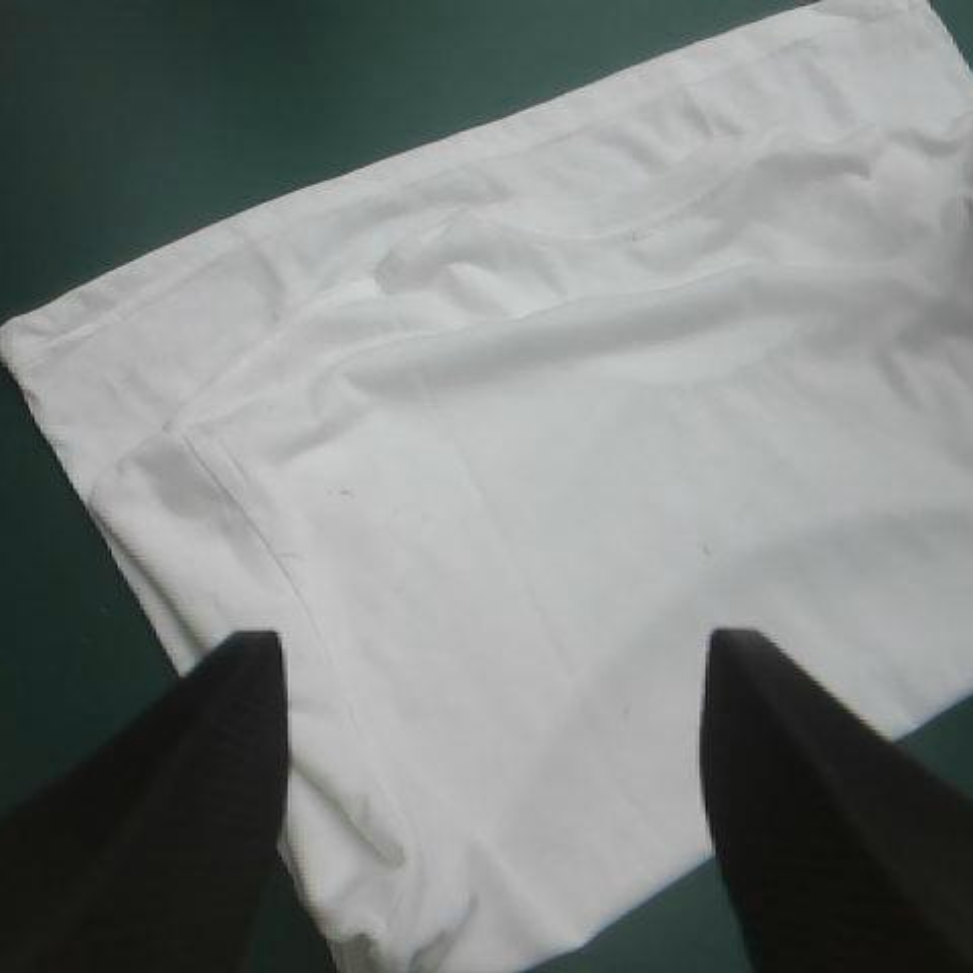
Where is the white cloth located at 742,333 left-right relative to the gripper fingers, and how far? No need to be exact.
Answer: right by 12 centimetres
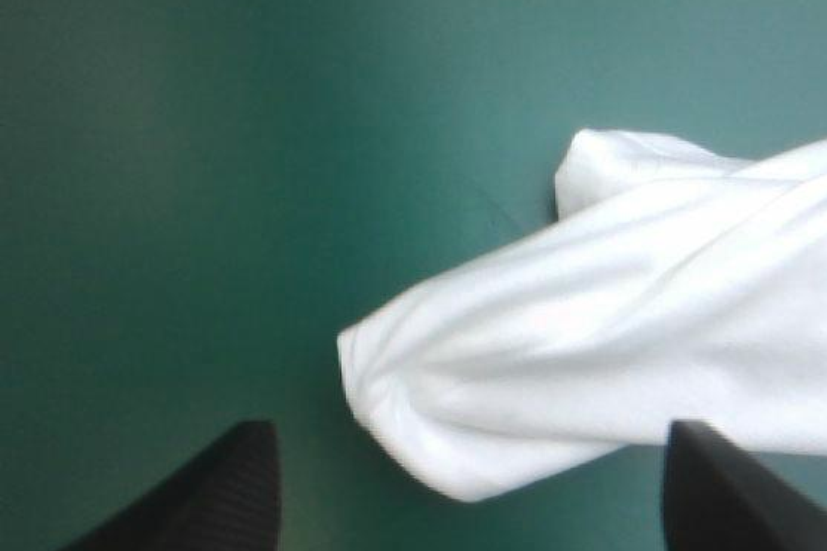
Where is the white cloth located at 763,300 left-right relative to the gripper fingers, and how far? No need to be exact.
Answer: right by 9 centimetres
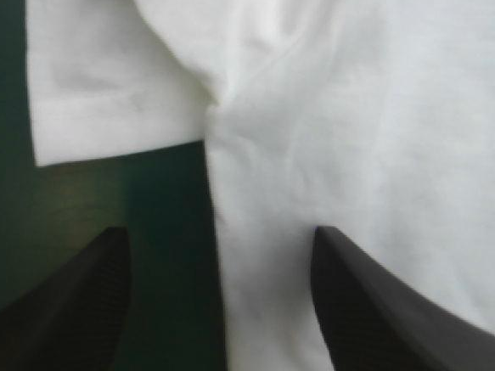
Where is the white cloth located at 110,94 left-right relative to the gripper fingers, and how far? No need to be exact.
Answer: left by 3 centimetres
